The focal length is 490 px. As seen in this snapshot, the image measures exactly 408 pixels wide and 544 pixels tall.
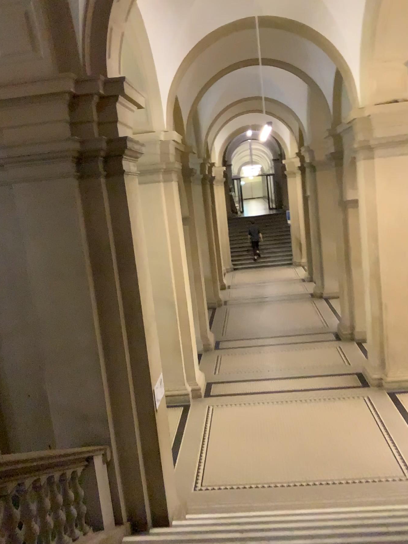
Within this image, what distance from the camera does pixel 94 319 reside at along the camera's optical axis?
174 inches

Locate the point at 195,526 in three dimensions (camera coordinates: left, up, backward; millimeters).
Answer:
(79, -2342, -4487)

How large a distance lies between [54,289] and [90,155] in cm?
123

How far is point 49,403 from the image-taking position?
452 centimetres

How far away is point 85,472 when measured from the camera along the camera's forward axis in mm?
4065

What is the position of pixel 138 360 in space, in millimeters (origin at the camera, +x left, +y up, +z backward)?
(635, -857, -4723)

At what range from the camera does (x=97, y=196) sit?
439 centimetres

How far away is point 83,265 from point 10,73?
1671mm

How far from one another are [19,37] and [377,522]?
499cm

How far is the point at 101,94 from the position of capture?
13.8 ft

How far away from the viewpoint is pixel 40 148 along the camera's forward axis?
161 inches

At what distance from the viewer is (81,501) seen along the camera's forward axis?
4.01m

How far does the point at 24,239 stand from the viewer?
14.1 feet

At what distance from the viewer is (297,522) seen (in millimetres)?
4374

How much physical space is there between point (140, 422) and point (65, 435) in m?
0.70

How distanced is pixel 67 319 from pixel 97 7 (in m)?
2.68

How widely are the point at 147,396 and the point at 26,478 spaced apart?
172cm

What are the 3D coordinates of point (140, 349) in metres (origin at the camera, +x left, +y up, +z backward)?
(0.61, -0.75, -4.73)
